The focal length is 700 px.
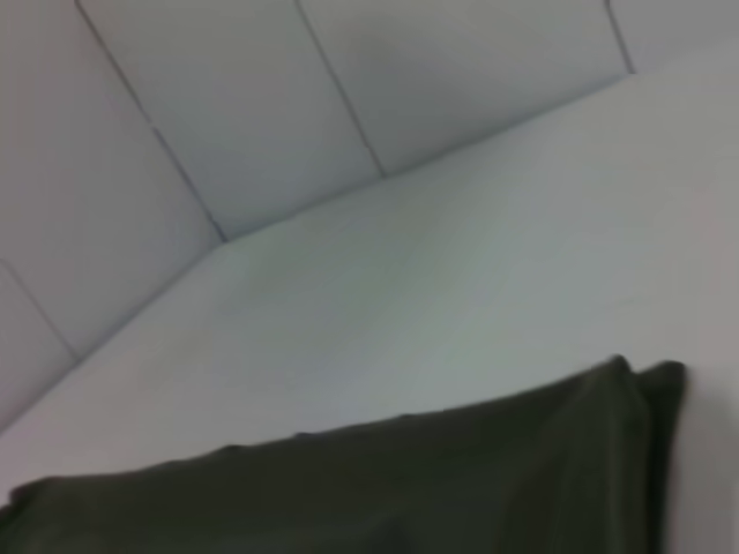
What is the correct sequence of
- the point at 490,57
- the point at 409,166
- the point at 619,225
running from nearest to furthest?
the point at 619,225 < the point at 490,57 < the point at 409,166

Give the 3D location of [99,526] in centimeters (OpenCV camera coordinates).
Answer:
(-20.8, 18.6, 53.2)

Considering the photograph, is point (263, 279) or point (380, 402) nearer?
point (380, 402)

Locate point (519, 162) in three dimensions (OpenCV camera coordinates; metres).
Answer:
(0.170, -0.141, 0.838)

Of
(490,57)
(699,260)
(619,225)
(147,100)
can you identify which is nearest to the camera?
(699,260)

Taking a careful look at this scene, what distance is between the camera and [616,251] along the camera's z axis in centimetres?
51.6

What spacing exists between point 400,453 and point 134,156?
37.80 inches

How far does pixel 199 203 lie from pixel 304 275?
0.513 metres

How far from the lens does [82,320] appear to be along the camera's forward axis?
1.074 m

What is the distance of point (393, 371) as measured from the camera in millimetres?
521

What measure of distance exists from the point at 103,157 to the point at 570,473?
40.93 inches

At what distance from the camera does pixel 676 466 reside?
30.6cm

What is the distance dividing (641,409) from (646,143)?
0.414m

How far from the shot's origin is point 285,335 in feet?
2.332

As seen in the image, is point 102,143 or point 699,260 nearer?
point 699,260

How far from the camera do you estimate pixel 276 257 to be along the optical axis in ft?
3.358

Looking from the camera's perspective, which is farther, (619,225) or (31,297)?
(31,297)

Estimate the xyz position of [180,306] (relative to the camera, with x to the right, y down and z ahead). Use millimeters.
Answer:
(-294, 40, 1056)

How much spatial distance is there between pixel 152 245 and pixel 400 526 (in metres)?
0.958

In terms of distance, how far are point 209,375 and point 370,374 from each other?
0.811 ft

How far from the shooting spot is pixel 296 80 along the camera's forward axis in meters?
1.078

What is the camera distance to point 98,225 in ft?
3.719

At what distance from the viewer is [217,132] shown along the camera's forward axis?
1.198 metres
